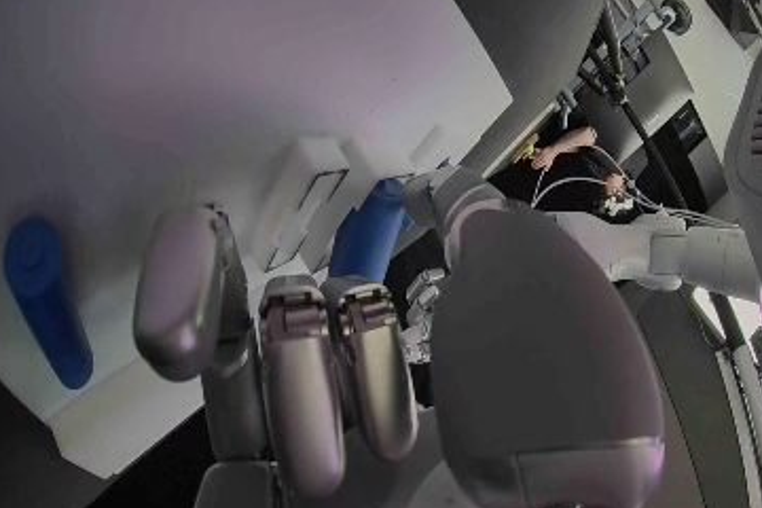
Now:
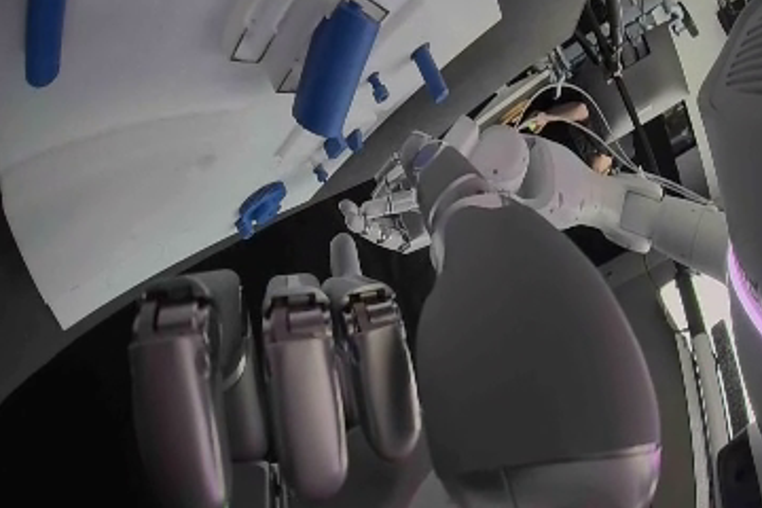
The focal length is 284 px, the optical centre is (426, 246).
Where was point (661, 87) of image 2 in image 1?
[665, 94]
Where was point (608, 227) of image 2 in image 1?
[639, 276]
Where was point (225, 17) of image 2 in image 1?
[250, 231]
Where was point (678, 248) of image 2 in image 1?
[709, 278]
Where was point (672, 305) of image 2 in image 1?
[705, 307]
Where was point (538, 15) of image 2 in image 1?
[545, 79]
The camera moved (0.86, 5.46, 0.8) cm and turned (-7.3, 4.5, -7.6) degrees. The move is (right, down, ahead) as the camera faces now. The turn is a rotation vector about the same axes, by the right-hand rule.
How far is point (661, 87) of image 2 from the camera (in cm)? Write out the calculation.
Same point in image 1: (665, 94)
Lens distortion: too large to triangulate
Depth by eye ≈ 102.8 cm
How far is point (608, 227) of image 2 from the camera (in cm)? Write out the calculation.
Same point in image 1: (639, 276)
Lens distortion: too large to triangulate
Depth by eye ≈ 41.4 cm
